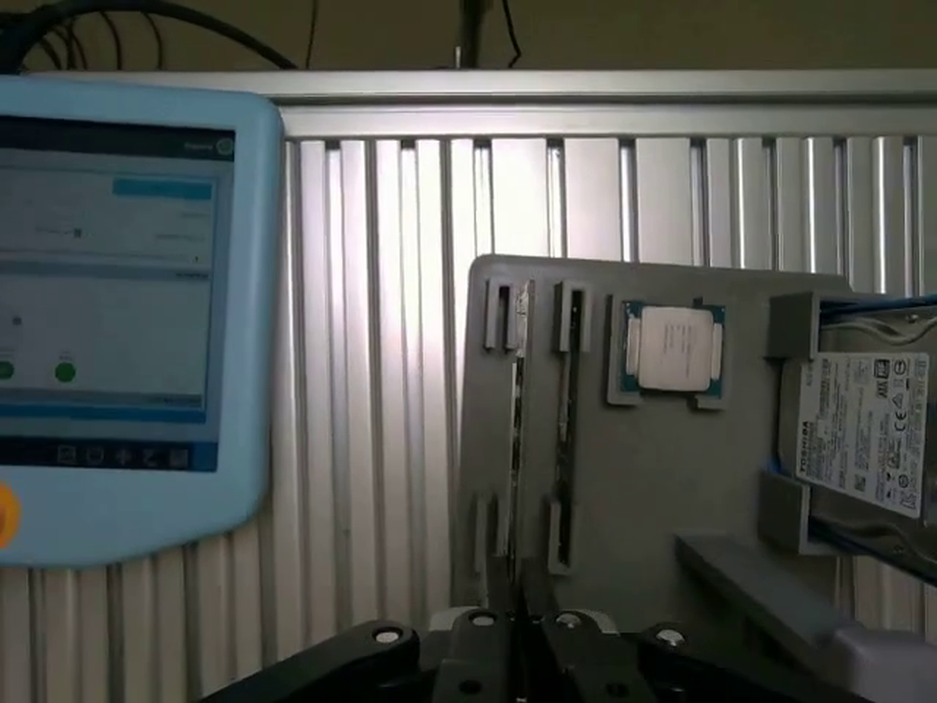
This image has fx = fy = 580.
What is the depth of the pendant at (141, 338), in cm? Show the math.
Actual size ≈ 22.0 cm
Opposite edges: (141, 87), (141, 554)
Size in pixels = 554 - 87 = 467 px
Distance = focal length · actual size / size in pixels = 580 · 22.0 / 467 = 27.3 cm
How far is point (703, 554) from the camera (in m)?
0.280
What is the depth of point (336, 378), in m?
0.310
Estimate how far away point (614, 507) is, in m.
0.307
